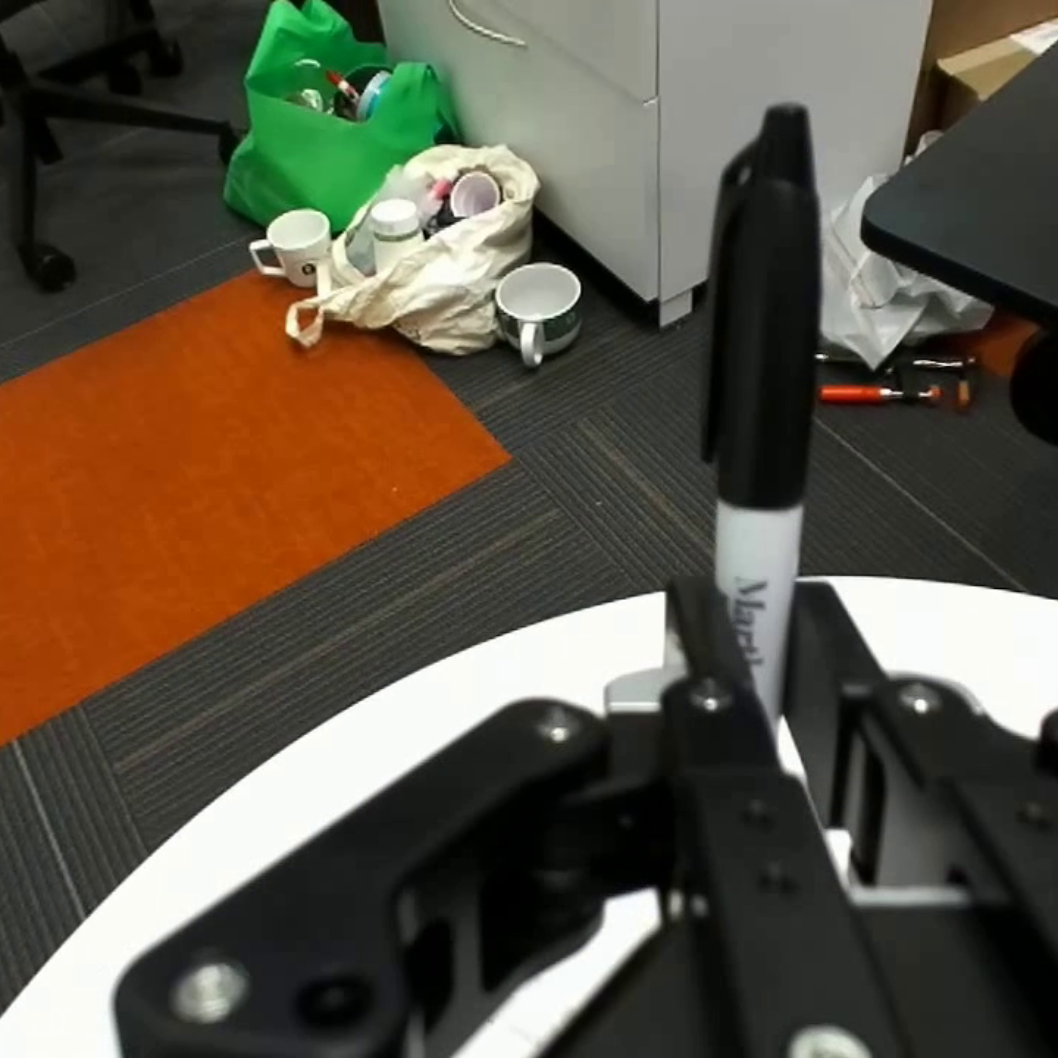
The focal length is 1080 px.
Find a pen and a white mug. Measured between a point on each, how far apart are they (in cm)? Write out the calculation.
Pen: pixel (761, 276), depth ≈ 15.3 cm
White mug: pixel (299, 229), depth ≈ 156.2 cm
Offset across the image ≈ 56.4 cm
Depth offset = 156.2 − 15.3 = 140.9 cm
Straight-line distance = √(offset across the image² + depth offset²) = √(56.4² + 140.9²) = 151.8 cm
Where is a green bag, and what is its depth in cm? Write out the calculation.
Position in the image: (312, 159)
Edge pixels: (249, 103), (441, 140)
Apparent size = √((441 − 249)² + (140 − 103)²) = 196 px
Physical size ≈ 27.8 cm
Depth = focal length × physical size ÷ apparent size = 1080 × 27.8 ÷ 196 = 153.2 cm
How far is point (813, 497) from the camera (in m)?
1.308
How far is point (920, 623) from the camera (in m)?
0.391
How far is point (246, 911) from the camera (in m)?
0.092
